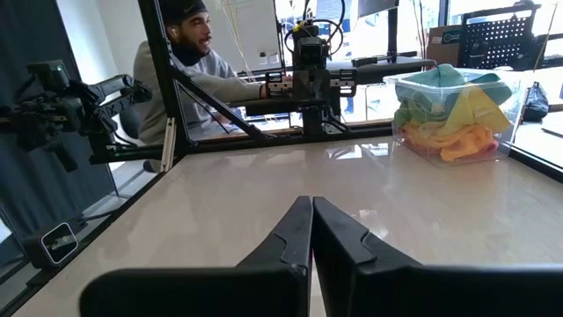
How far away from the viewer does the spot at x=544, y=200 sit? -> roughly 40.1 cm
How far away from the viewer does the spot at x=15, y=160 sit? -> roughly 169.8 cm
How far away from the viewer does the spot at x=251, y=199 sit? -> roughly 50.1 cm
